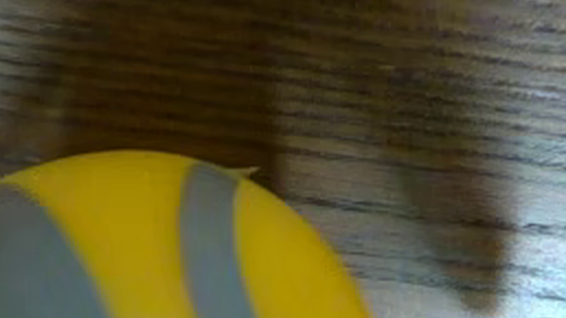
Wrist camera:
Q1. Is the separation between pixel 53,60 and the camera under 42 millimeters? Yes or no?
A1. No

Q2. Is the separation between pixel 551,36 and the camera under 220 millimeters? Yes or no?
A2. Yes

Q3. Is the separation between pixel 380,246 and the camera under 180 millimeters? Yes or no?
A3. Yes

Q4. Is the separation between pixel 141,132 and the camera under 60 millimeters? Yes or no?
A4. No

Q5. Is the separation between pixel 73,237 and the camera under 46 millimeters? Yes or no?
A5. No

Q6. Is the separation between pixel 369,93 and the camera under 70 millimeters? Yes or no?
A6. No

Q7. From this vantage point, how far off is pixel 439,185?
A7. About 101 millimeters

